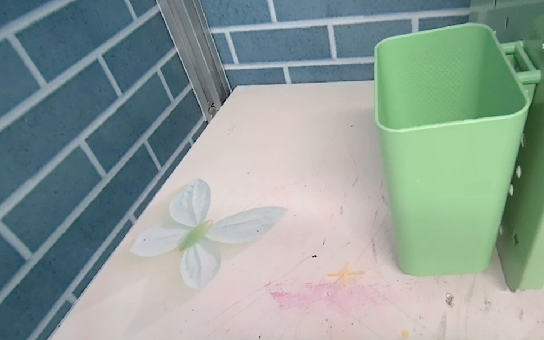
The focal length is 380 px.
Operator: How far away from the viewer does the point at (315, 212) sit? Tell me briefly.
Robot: 29.5 centimeters.
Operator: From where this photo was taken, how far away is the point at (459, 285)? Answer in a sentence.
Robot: The depth is 20.5 centimeters.
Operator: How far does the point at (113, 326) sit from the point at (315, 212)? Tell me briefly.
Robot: Roughly 15.6 centimeters.
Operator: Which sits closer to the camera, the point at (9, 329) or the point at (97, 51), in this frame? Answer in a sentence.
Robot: The point at (9, 329) is closest.
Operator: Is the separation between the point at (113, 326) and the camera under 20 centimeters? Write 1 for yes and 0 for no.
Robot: 0
